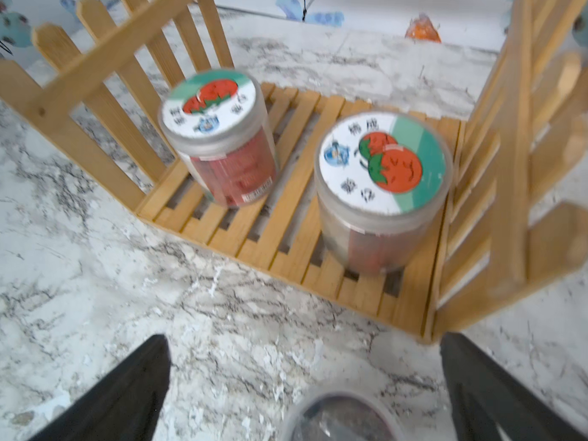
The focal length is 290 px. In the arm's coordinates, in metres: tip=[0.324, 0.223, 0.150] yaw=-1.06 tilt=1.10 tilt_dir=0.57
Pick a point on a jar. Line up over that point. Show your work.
Jar: at (213, 117)
Spot straight below the gripper: (319, 386)
Offset right in the image ~ -0.070 m
Offset up in the image ~ 0.151 m
Image right, in the arm's axes = (cos(yaw), sin(yaw)) = (cos(-1.06), sin(-1.06)) = (0.489, -0.872)
Image up, in the arm's axes = (-sin(yaw), cos(yaw)) = (0.872, 0.489)
Move = offset right * image right + offset up * image up = -0.070 * (0.489, -0.872) + 0.151 * (0.872, 0.489) = (0.097, 0.135) m
Goal = tip + move = (0.324, 0.223) + (0.097, 0.135) = (0.421, 0.358) m
Distance to move = sqrt(0.097**2 + 0.135**2) = 0.166 m
Lined up already (within 0.02 m)? 0.166 >= 0.02, so no
